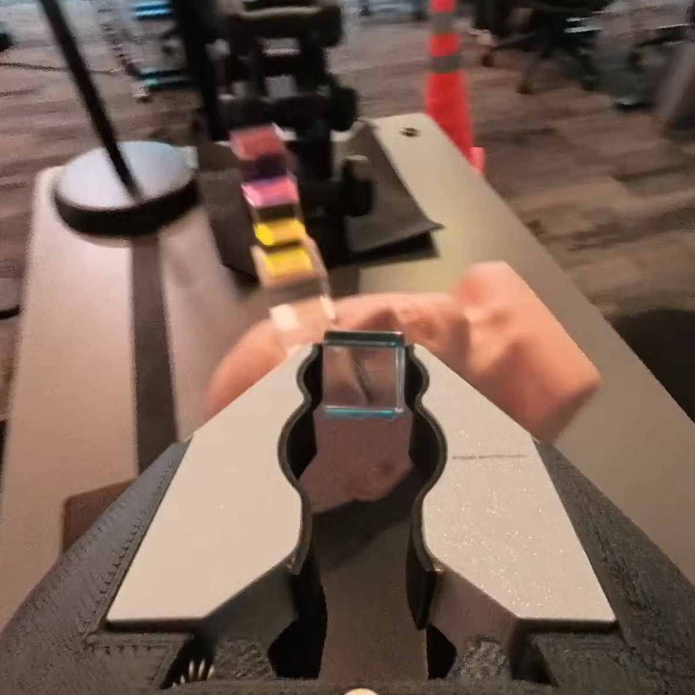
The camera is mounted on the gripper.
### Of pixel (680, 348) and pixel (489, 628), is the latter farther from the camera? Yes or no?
No.

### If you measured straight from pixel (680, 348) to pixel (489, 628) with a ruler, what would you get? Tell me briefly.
About 1.066m, straight-line.

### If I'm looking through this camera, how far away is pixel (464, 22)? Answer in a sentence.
That's 3.556m.

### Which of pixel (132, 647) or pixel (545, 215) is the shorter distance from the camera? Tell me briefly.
Pixel (132, 647).

